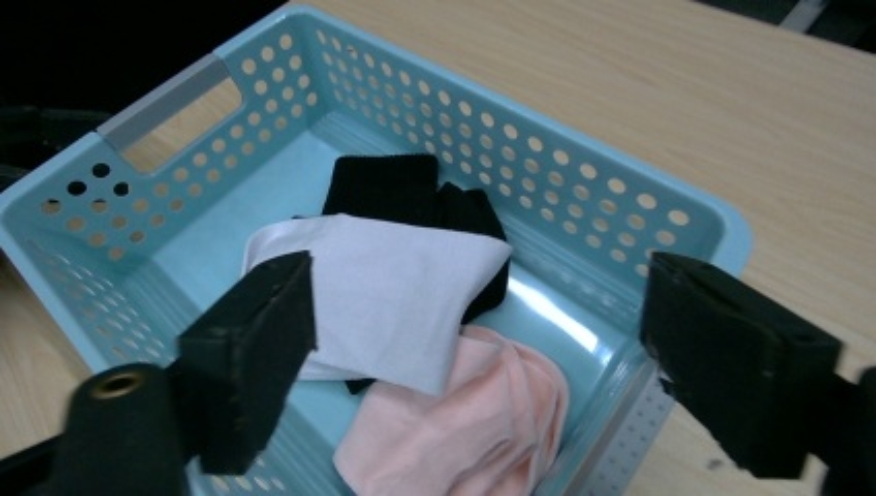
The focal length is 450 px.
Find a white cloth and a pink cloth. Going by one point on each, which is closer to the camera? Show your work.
White cloth: at (399, 275), depth ~ 22.7 cm
Pink cloth: at (461, 443), depth ~ 20.2 cm
Depths: 20.2 < 22.7
Closer to the camera: pink cloth
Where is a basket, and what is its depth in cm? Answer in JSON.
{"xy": [133, 218], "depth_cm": 27.2}
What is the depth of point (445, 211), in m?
0.264
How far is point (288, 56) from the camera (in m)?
0.298
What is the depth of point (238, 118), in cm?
29.3
